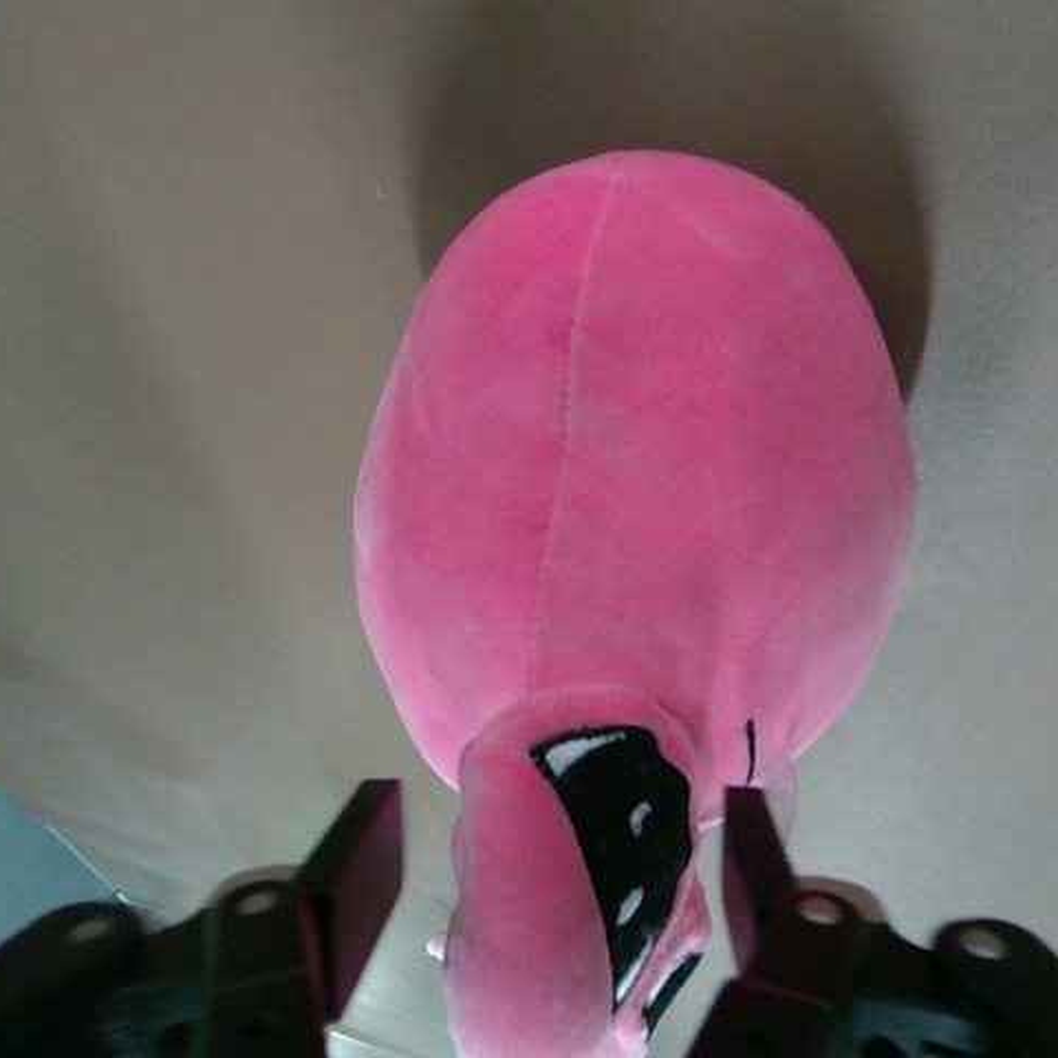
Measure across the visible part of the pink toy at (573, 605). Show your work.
True span ≈ 12.4 cm
Endpoints: (362, 605), (893, 605)
Apparent span = 893 - 362 = 531 px
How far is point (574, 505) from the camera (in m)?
0.160
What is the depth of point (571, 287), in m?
0.169
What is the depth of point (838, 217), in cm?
22.4
